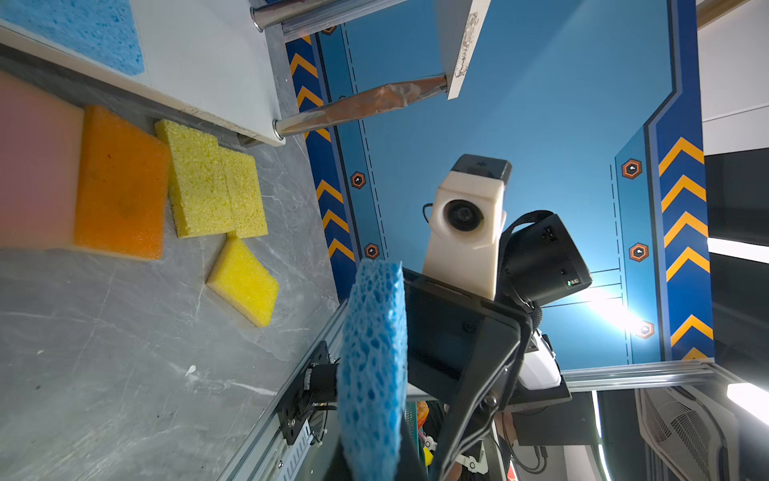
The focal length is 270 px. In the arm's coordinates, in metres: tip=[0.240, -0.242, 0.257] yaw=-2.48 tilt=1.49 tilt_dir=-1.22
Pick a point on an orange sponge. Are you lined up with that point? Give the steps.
Orange sponge: pixel (120, 187)
Spot straight below the gripper: left of the image
Gap right in the image ≈ -0.023 m (as if seen from straight overhead; perspective puts the point's pixel right of the landing spot)
Gap up in the image ≈ 0.165 m
Image right, in the arm's axes = (cos(yaw), sin(yaw)) = (cos(-2.48), sin(-2.48)) = (-0.789, -0.614)
Image up, in the arm's axes = (-sin(yaw), cos(yaw)) = (0.614, -0.789)
Move = gap right × image right + gap up × image up = -0.023 × (-0.789, -0.614) + 0.165 × (0.614, -0.789) = (0.119, -0.116) m
Goal = tip + move = (0.240, -0.242) + (0.119, -0.116) = (0.359, -0.358) m
Distance to move = √(0.119² + (-0.116)²) = 0.166 m
Lined up (within 0.02 m)? 0.166 ≥ 0.02, so no
